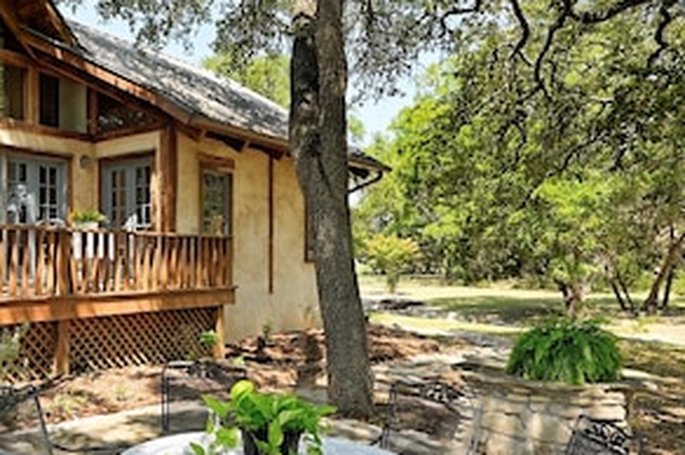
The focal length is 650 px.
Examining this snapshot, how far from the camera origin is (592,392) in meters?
6.45

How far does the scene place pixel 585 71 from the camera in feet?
38.2

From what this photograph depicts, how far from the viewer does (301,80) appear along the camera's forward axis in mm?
7221

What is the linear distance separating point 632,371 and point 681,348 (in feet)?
15.4

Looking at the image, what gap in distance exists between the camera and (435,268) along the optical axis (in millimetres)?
36460

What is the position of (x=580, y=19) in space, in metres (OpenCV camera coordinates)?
(2.45, -2.25, 8.04)

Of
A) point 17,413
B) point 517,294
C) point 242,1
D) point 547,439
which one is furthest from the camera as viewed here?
point 517,294

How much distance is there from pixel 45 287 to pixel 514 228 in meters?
13.0

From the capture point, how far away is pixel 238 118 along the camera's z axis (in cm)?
1119

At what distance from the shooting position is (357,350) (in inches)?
279

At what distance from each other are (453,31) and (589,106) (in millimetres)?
2393

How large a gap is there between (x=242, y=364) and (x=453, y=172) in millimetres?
6233

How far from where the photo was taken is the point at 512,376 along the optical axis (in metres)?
6.89

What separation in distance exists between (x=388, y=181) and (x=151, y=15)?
18.1 metres

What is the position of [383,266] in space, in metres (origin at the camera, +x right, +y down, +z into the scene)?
(1.39, 1.62, 27.89)

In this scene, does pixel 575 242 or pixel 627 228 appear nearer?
pixel 627 228

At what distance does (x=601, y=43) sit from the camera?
36.6 feet

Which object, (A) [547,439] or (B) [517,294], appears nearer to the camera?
(A) [547,439]

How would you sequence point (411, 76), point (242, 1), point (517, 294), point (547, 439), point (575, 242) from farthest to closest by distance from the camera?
point (517, 294) → point (575, 242) → point (411, 76) → point (242, 1) → point (547, 439)

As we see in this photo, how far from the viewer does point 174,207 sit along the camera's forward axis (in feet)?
31.8

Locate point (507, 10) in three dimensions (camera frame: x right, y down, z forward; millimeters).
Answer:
(2438, -3423, 11396)

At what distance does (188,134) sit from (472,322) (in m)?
11.7
